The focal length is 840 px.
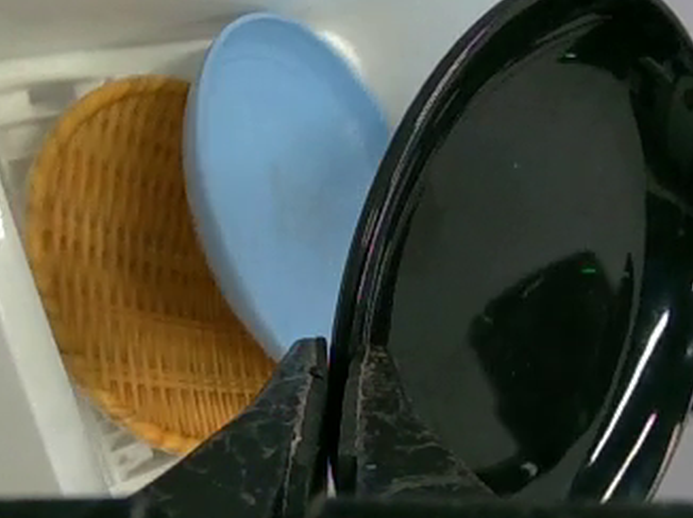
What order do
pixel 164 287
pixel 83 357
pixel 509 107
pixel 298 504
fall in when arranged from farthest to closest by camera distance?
1. pixel 164 287
2. pixel 83 357
3. pixel 509 107
4. pixel 298 504

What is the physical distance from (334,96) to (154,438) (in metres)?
0.205

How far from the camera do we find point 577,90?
0.194 meters

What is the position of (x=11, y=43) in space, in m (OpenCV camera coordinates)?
(-0.137, -0.088, 0.346)

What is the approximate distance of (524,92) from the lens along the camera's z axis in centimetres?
18.1

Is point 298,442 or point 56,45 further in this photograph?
point 56,45

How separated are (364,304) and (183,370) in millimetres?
245

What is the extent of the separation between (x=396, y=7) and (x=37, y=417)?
0.347 metres

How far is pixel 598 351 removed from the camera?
22.6 centimetres

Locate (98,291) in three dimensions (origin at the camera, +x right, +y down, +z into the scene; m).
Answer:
(-0.102, 0.014, 0.349)

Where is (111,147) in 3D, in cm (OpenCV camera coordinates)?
(-10.3, -4.9, 37.2)

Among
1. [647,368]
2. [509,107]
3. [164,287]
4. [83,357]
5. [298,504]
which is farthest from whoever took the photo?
[164,287]

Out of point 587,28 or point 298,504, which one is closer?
point 298,504

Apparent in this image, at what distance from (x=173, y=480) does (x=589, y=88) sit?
5.87 inches

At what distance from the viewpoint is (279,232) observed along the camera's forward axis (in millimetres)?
399

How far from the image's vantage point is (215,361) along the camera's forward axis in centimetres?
38.1

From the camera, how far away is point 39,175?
34.0cm

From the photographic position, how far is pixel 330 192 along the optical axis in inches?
17.29

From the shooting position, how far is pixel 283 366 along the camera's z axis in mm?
129

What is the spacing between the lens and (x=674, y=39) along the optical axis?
197 mm

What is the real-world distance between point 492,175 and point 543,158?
1.9cm

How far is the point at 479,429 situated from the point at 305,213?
0.781ft

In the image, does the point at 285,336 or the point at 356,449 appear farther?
the point at 285,336
